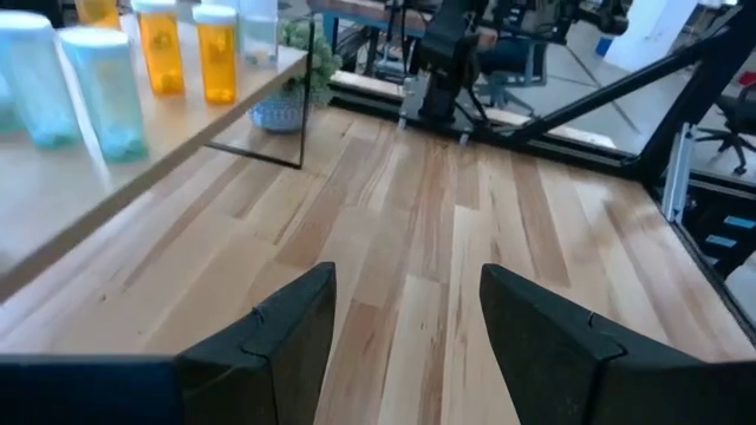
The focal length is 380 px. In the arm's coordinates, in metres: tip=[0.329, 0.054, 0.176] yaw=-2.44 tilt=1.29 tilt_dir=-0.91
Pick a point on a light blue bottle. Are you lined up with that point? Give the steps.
Light blue bottle: at (96, 46)
Spot straight below the gripper: below the image
Error right in the image: about -0.148 m
Error up in the image: about 0.110 m
Image right, in the arm's axes = (cos(yaw), sin(yaw)) = (cos(-2.44), sin(-2.44)) = (-0.764, -0.645)
Image up, in the arm's axes = (-sin(yaw), cos(yaw)) = (0.645, -0.764)
Move = error right * image right + error up * image up = -0.148 * (-0.764, -0.645) + 0.110 * (0.645, -0.764) = (0.184, 0.011) m
Goal = tip + move = (0.329, 0.054) + (0.184, 0.011) = (0.513, 0.065) m
Length of the move = sqrt(0.184^2 + 0.011^2) = 0.184 m
Lined up (within 0.02 m)? 0.184 >= 0.02, so no
